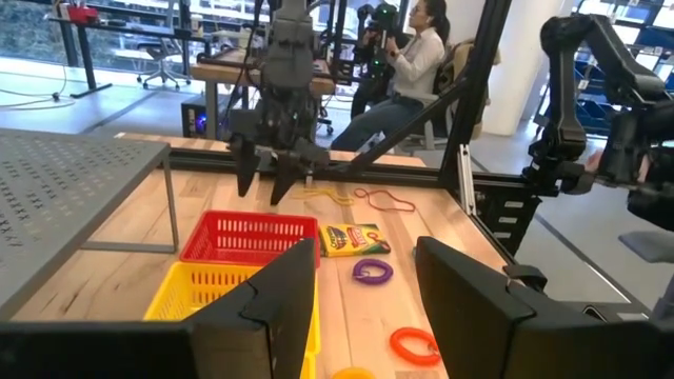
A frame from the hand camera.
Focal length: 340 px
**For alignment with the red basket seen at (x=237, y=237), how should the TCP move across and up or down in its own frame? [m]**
left 0.153 m; down 0.164 m

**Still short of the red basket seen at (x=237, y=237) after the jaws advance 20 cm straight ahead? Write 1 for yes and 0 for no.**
1

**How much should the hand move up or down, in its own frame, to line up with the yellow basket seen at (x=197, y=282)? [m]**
down 0.163 m

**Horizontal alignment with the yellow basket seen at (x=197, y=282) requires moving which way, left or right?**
left

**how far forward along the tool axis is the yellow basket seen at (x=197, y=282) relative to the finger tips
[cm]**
21.7 cm

